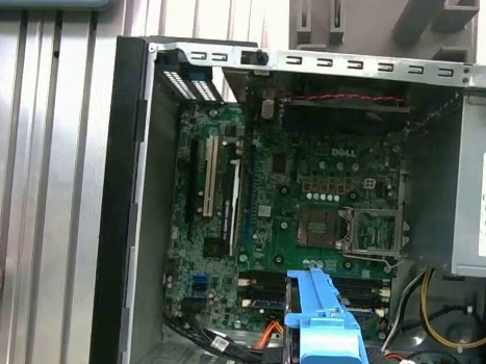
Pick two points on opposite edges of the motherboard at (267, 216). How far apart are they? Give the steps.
True size ≈ 24.8 cm
Endpoints: (173, 207), (405, 231)
Apparent size = sqrt((405 - 173)^2 + (231 - 207)^2) = 233 px
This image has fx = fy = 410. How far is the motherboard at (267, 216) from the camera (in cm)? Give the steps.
Distance from the camera = focal length * true size / apparent size = 410 * 24.8 / 233 = 43.6 cm
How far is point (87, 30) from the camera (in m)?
0.47
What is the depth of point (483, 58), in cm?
47.3
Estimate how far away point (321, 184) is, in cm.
44.6
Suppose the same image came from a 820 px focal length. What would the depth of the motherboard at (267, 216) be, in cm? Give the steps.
Distance from the camera = focal length * true size / apparent size = 820 * 24.8 / 233 = 87.3 cm
